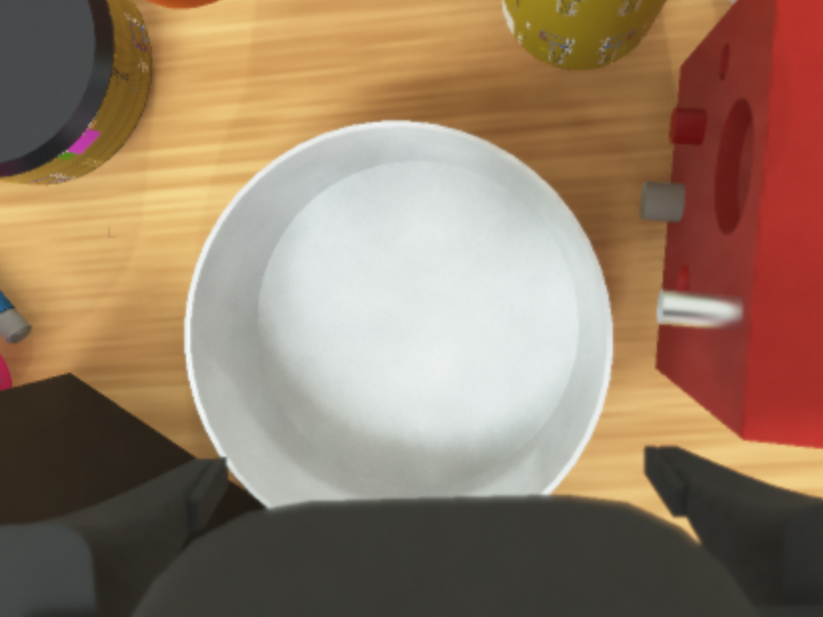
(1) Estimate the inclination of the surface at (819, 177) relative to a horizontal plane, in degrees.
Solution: 0°
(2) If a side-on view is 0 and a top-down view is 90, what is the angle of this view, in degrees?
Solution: 81°
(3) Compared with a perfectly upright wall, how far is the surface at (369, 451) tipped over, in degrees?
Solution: 90°
